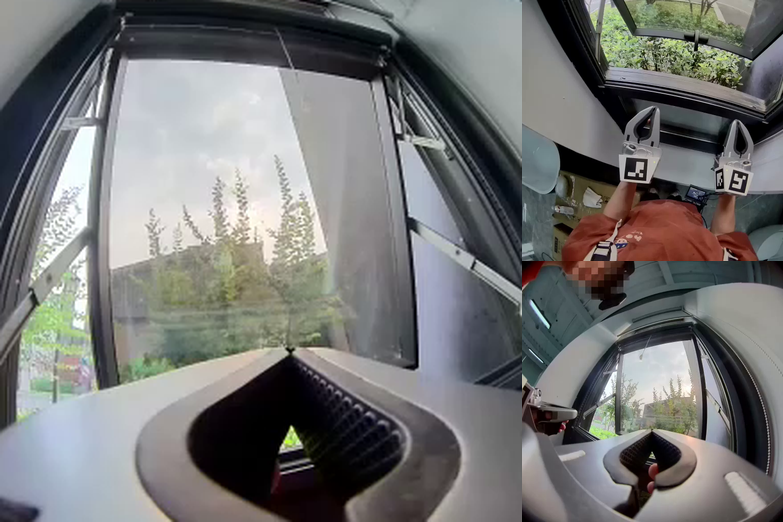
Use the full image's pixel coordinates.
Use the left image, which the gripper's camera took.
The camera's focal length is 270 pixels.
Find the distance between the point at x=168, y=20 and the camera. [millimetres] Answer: 440
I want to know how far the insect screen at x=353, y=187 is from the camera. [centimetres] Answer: 59.5
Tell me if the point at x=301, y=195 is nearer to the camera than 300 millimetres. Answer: no
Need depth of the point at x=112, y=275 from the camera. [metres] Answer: 0.505
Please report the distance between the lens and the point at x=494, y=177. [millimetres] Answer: 354
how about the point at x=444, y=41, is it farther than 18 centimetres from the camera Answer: yes
